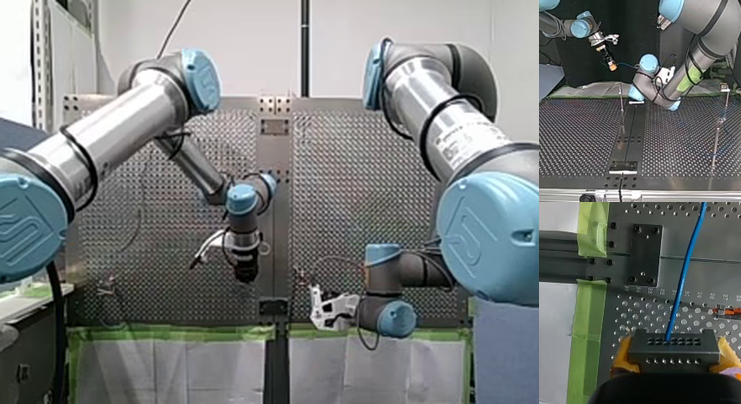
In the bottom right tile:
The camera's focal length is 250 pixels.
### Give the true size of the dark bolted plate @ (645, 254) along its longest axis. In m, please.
0.098

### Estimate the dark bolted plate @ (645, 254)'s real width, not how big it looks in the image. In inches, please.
2.0

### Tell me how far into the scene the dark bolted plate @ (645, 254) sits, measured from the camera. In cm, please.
40.8

